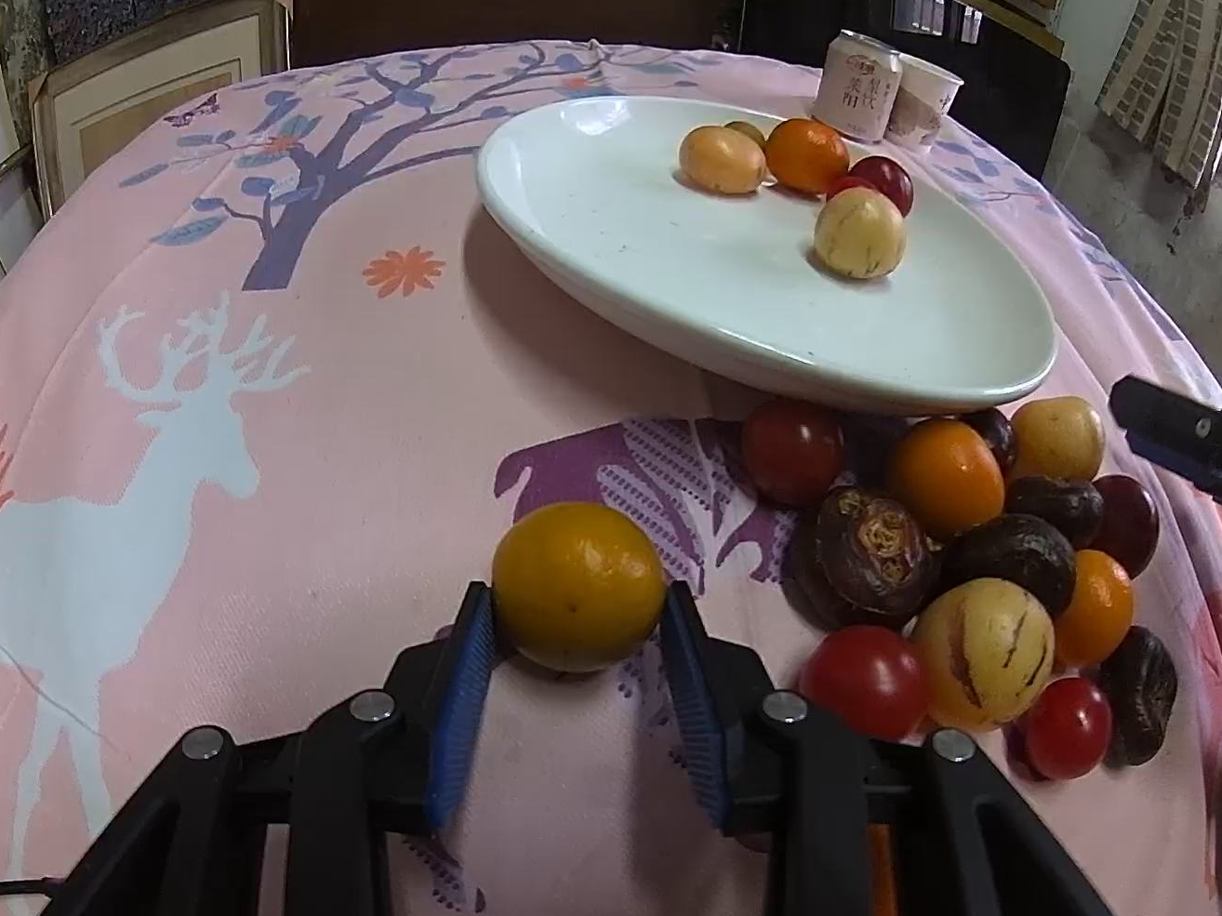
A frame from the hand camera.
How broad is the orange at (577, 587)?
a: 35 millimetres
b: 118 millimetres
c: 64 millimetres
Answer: a
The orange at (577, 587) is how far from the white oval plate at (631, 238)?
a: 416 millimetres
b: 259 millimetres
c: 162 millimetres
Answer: c
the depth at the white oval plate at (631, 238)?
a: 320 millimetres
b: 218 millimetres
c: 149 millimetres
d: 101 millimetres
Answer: b
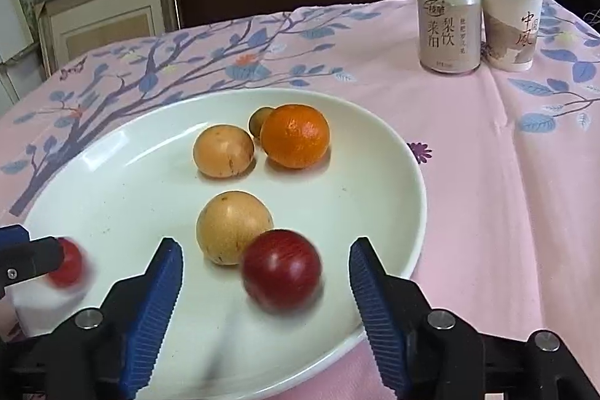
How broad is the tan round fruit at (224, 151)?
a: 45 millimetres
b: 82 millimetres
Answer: a
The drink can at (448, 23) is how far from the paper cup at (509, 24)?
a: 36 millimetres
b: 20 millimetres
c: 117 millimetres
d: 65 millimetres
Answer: d
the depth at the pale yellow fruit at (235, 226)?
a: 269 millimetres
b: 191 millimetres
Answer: b
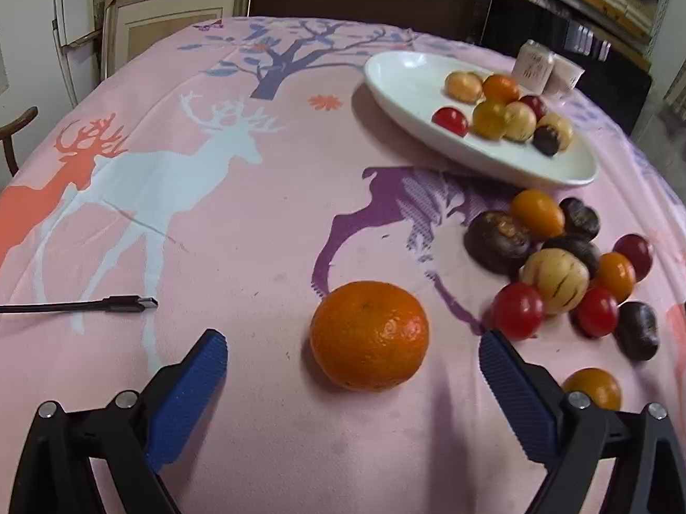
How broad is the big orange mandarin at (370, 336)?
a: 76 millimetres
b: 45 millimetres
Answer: b
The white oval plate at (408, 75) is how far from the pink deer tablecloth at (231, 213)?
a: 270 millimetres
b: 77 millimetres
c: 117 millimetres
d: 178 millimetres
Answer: a
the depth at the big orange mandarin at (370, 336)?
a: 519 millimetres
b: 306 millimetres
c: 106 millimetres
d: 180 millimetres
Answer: c
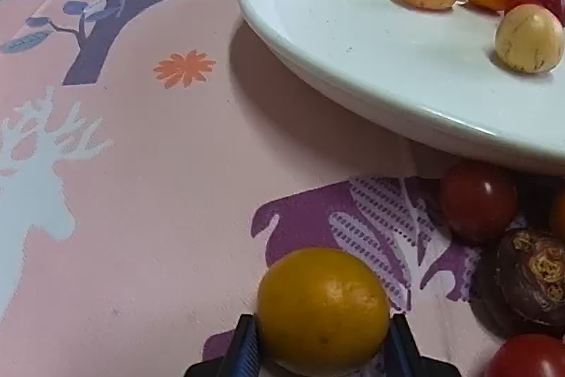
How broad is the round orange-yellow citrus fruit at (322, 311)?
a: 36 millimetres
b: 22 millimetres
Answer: a
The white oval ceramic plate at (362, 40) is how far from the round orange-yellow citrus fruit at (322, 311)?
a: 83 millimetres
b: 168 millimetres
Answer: b
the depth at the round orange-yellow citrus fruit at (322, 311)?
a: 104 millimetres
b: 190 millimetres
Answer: a
